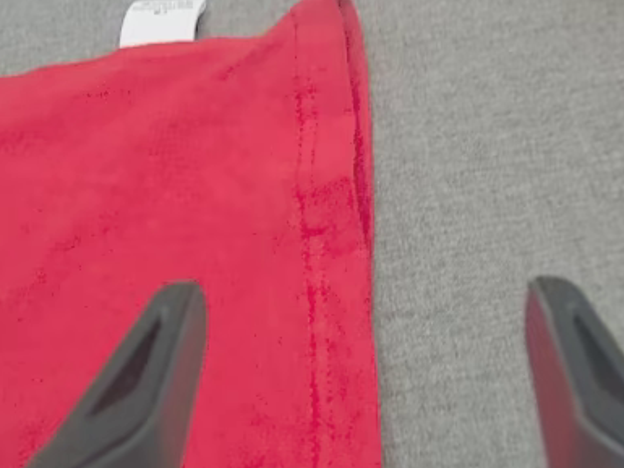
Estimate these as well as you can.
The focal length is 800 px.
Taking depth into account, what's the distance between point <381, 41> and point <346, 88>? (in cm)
2.7 cm
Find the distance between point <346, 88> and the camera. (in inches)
9.5 in
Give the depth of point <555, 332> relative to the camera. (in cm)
9.3 cm
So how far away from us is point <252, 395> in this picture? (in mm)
199 mm
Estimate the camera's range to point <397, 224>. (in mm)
219 mm
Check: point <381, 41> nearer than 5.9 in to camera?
no
